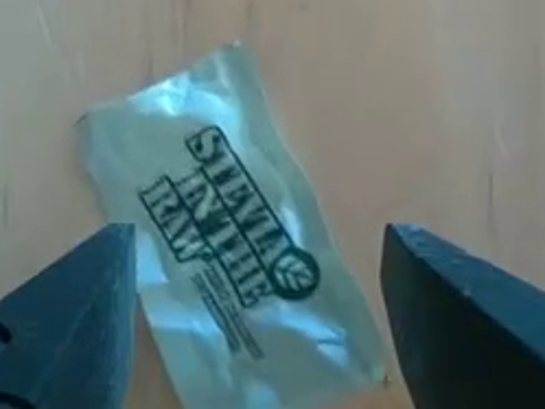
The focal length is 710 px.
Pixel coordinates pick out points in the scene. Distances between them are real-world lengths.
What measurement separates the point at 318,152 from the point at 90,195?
4.0 centimetres

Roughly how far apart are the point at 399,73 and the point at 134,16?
1.90 inches

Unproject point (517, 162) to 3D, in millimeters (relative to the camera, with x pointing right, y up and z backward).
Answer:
(42, 7, -126)

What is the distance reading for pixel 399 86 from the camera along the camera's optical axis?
12.6 centimetres

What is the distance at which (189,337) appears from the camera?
11.8 cm

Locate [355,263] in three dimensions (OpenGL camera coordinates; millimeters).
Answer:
(14, -10, -122)

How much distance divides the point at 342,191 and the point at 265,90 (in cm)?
2.2

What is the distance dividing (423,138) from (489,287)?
0.04 metres

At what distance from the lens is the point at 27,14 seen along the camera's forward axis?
0.407 ft

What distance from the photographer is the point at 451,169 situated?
0.12 metres

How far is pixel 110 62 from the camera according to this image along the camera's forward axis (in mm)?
124

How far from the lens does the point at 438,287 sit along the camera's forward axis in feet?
0.30

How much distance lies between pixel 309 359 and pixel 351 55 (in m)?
0.05

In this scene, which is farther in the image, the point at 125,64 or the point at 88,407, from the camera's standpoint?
the point at 125,64

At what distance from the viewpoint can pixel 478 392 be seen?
83 mm

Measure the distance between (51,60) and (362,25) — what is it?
56 millimetres

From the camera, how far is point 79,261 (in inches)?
3.47

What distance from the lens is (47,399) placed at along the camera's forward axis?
0.06 metres

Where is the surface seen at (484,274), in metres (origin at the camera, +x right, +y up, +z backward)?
(0.026, -0.008, -0.091)

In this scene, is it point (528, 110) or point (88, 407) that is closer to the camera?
point (88, 407)
